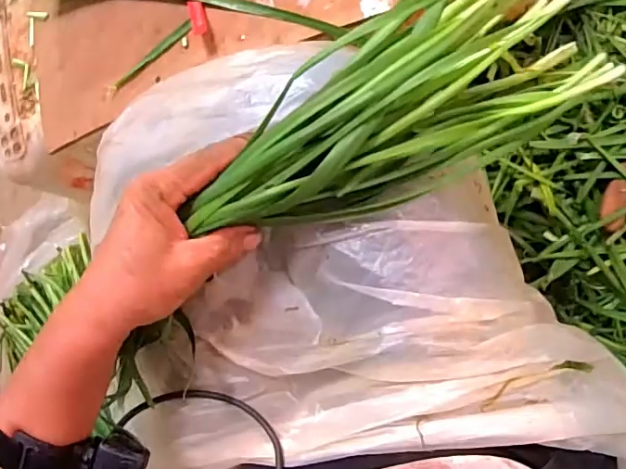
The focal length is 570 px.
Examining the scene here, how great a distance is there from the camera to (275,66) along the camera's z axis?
37.3 centimetres

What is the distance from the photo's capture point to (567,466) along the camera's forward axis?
33.4 cm

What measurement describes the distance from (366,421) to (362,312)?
0.231 ft

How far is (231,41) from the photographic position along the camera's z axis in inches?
17.16

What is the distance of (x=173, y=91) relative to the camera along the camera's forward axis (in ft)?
1.29

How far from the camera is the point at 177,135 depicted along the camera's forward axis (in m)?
0.37

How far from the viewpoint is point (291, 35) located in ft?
1.39

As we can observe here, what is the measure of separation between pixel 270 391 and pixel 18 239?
0.69m

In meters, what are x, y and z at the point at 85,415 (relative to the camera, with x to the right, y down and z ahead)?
(-0.141, 0.105, 0.311)

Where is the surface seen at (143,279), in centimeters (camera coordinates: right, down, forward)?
(-9.4, 2.4, 30.2)

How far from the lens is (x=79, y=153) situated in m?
0.52

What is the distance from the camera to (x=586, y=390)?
35.9cm

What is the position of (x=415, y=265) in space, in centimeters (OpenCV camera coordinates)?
(6.3, 1.9, 34.5)

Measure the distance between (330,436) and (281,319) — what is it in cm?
8.4

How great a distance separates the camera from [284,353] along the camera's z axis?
0.37m
